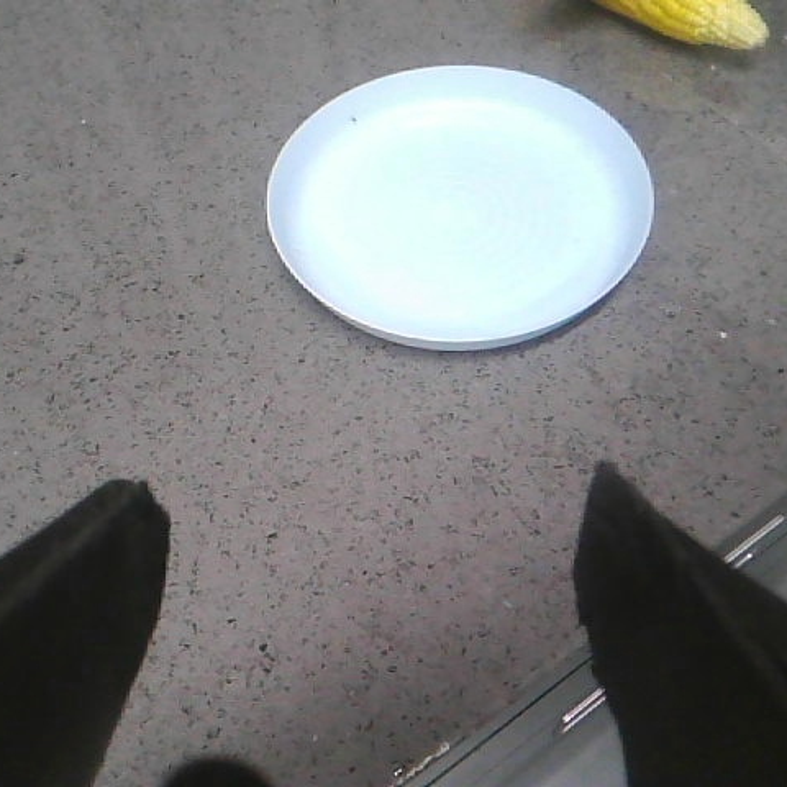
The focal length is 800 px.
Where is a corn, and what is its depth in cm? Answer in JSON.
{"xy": [707, 28], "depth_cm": 43.9}
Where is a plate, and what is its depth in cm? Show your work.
Position in the image: (459, 205)
Endpoints: (268, 208), (651, 208)
Span in the image = 651 - 268 = 383 px
Real span ≈ 18.0 cm
Depth = focal length × real span / span in the image = 800 × 18.0 / 383 = 37.6 cm
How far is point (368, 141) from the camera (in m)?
0.428
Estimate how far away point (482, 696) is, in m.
0.276
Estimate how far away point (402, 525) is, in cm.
31.2
